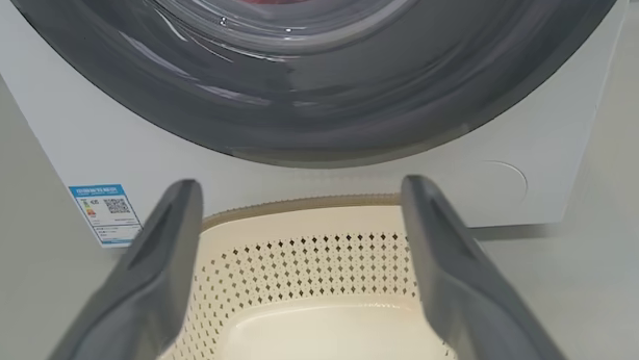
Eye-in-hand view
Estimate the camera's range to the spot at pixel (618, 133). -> It's about 77.7 cm away.
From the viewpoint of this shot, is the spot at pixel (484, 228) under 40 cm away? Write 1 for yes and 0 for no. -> 0
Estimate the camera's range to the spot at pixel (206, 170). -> Somewhere near 54.5 cm.
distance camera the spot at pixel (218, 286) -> The camera is 54.2 cm from the spot at pixel (218, 286).
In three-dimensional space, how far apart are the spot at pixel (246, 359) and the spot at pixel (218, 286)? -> ~8.0 cm
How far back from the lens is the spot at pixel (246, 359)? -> Depth: 54.2 cm.
